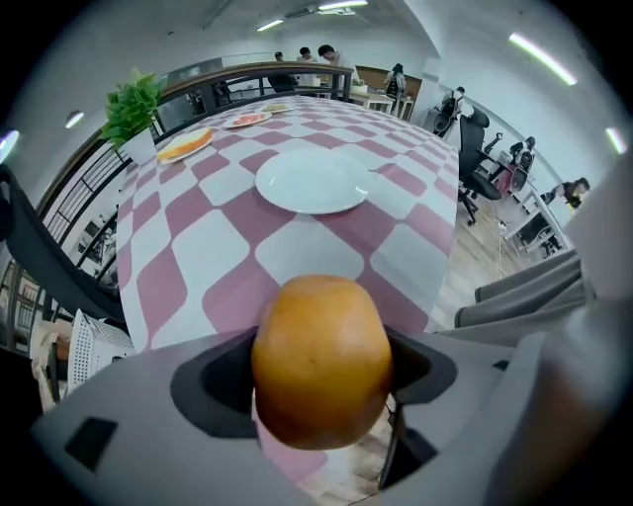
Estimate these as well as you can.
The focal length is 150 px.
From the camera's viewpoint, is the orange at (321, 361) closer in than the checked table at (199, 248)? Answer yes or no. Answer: yes
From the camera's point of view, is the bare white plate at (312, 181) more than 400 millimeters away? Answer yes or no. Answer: no
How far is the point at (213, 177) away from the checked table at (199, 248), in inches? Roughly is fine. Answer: Roughly 5 inches in a straight line.
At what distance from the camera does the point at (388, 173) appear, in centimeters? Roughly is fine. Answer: I'd estimate 22 centimeters.
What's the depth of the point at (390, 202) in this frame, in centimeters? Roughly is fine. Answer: Around 18 centimeters.
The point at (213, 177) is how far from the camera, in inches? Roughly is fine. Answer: Looks like 8 inches.
